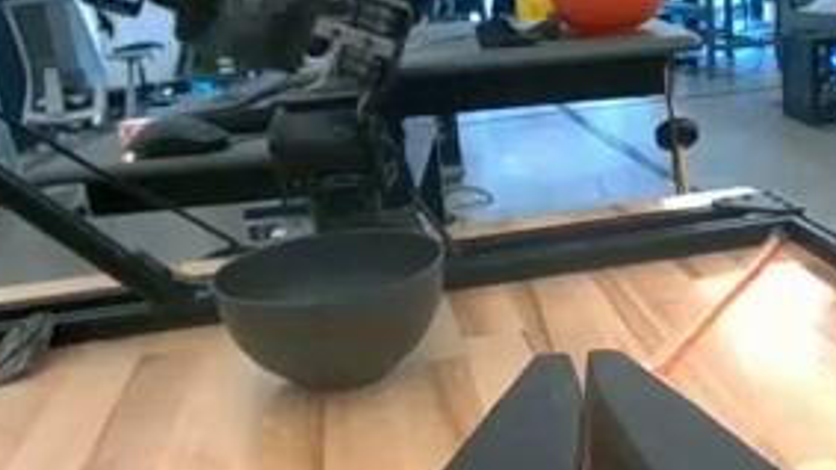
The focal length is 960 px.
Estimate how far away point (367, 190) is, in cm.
74.0
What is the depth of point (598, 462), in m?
0.088
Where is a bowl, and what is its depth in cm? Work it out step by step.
Position in the image: (305, 323)
Edges: (220, 310), (435, 310)
Size in pixels = 435 - 220 = 215 px
Physical size ≈ 13.1 cm
Distance from the camera = focal length · physical size / size in pixels = 960 · 13.1 / 215 = 58.5 cm
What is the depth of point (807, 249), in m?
0.767
